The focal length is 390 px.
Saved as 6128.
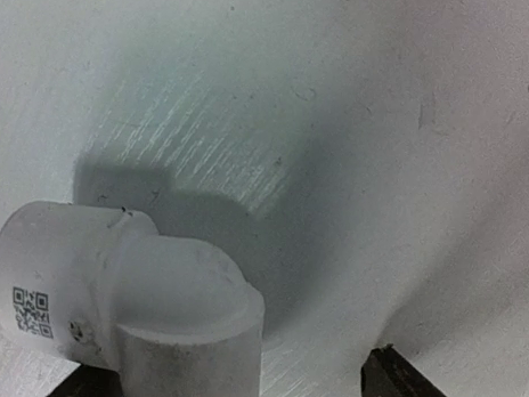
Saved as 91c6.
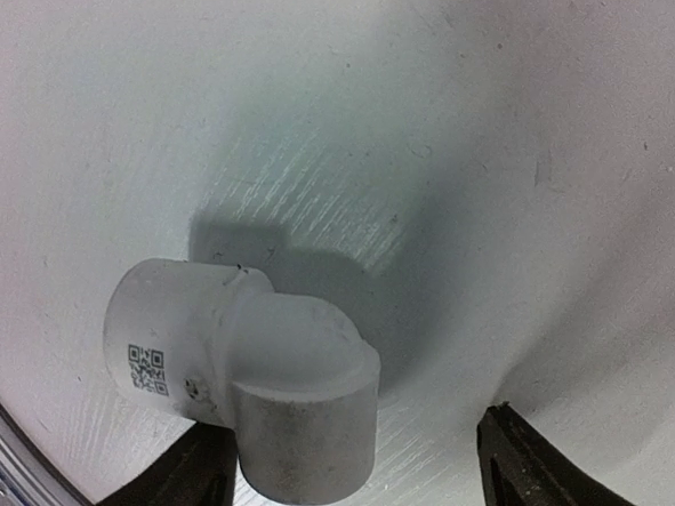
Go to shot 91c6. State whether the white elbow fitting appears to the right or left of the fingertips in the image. Left
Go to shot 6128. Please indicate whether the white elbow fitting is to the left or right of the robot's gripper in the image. Left
